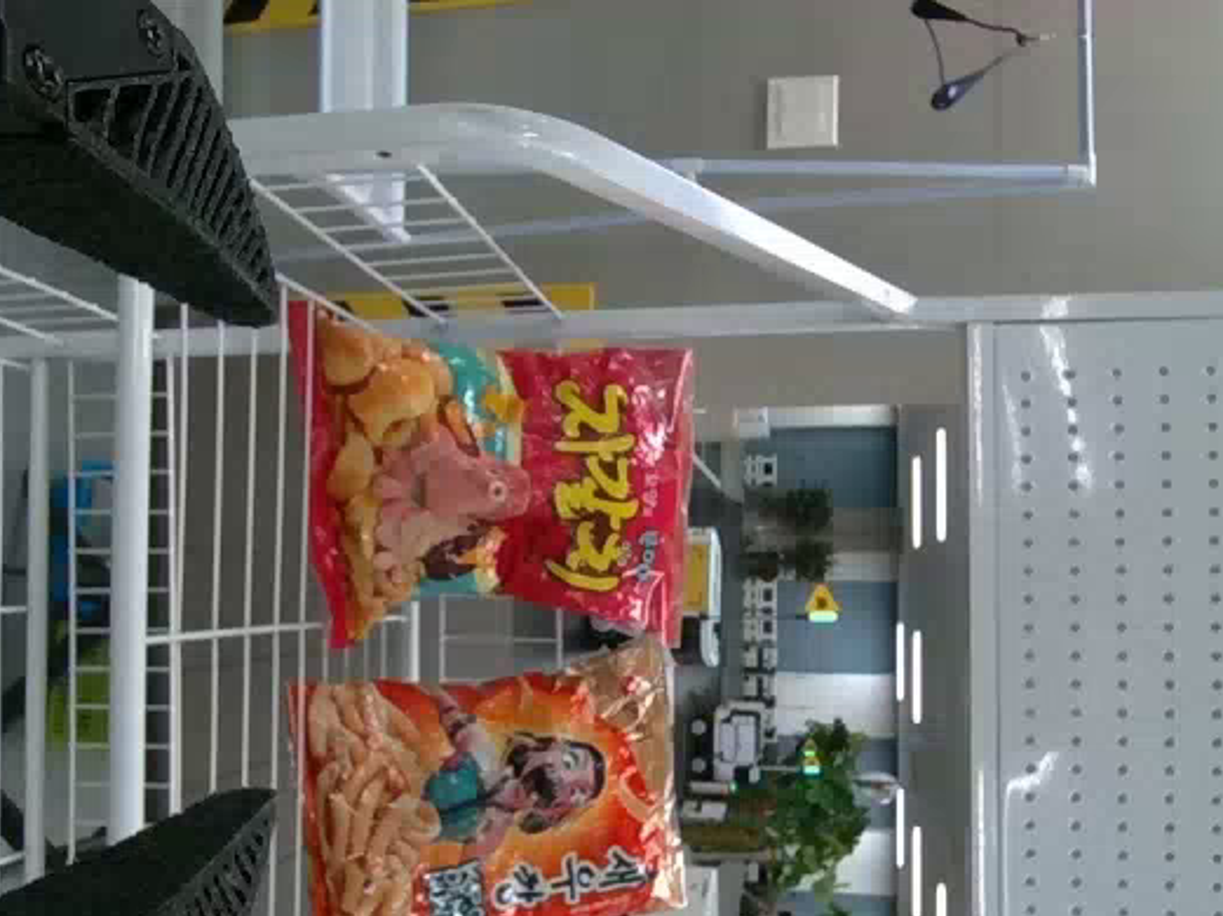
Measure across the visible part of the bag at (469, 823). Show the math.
True size ≈ 20.4 cm
Endpoints: (306, 845), (673, 797)
Apparent size = √((673 - 306)² + (845 - 797)²) = 370 px
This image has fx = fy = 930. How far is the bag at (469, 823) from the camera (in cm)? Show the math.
Distance from the camera = focal length × true size / apparent size = 930 × 20.4 / 370 = 51.3 cm
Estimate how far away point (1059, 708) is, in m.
0.521
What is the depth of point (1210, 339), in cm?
51.4
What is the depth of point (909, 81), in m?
1.509
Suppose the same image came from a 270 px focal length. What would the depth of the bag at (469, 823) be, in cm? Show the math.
Distance from the camera = focal length × true size / apparent size = 270 × 20.4 / 370 = 14.9 cm
